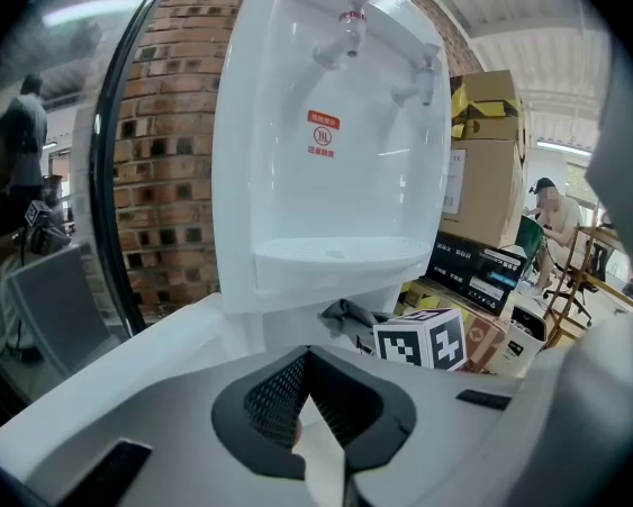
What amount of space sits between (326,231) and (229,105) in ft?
0.479

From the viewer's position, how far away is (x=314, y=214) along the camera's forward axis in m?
0.175

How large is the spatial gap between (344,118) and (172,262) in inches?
20.83

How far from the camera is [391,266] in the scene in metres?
0.161

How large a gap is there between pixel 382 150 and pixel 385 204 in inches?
2.79

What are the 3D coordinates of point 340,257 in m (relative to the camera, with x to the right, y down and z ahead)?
(0.020, 0.004, 0.145)

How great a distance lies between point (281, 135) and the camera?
0.444 ft

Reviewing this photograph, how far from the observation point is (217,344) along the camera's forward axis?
14.5 cm

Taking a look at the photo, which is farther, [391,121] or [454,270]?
[454,270]

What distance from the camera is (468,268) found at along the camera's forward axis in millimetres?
368

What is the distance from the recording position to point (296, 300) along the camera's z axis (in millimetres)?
164

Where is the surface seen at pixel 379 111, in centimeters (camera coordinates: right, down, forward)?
(8.0, -17.8, 17.1)

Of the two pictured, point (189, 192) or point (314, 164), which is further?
point (189, 192)

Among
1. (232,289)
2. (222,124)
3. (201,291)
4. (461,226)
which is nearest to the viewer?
(222,124)

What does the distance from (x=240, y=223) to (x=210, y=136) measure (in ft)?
1.357

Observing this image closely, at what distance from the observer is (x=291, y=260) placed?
5.22 inches

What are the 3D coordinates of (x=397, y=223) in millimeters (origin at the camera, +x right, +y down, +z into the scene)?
(119, -45, 236)

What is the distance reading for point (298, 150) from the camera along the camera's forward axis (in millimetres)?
148

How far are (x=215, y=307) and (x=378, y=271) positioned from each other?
0.556 ft

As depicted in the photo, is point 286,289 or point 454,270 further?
point 454,270

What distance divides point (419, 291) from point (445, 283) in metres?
0.084

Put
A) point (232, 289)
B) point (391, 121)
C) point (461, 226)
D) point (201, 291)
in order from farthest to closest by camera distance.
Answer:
point (201, 291) > point (461, 226) > point (391, 121) > point (232, 289)

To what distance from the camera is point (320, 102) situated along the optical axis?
139 millimetres
